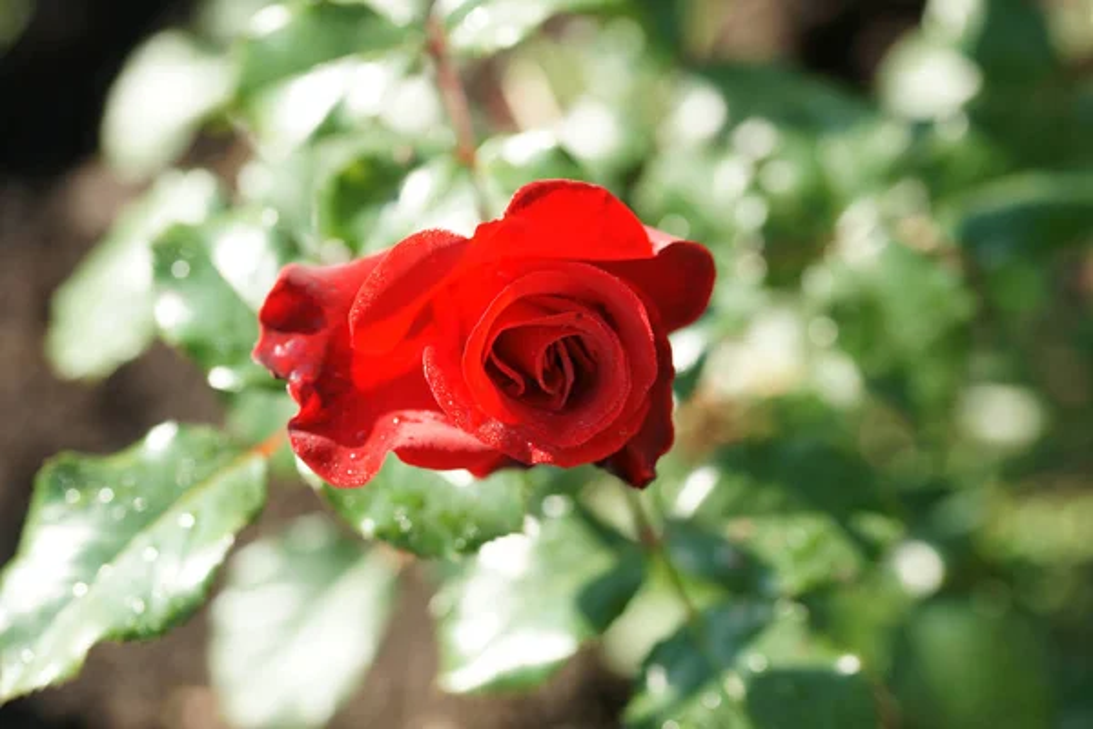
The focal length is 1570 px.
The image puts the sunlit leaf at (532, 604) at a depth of 0.351 m.
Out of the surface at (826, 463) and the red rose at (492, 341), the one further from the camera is the surface at (826, 463).
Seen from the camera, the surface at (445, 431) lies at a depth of 0.269 m.
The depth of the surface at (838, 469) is 0.392 m.
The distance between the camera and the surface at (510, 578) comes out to 0.360 m.
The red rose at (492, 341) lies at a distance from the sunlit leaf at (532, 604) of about 0.103 m.
